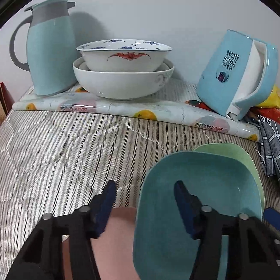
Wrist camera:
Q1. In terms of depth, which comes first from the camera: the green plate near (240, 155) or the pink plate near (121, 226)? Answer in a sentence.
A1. Looking at the green plate near (240, 155) and the pink plate near (121, 226), the camera sits closer to the pink plate.

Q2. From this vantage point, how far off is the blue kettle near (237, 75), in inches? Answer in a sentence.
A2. Relative to the camera, the blue kettle near (237, 75) sits at a depth of 7.0 in.

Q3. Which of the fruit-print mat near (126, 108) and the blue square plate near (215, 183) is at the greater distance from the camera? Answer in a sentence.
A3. Comparing the fruit-print mat near (126, 108) with the blue square plate near (215, 183), the object at greater depth is the fruit-print mat.

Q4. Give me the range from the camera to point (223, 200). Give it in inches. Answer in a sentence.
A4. The distance between the lens and point (223, 200) is 4.6 in.

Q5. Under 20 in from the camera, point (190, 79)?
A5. Yes.

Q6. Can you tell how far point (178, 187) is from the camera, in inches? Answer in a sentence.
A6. The camera is separated from point (178, 187) by 3.8 in.

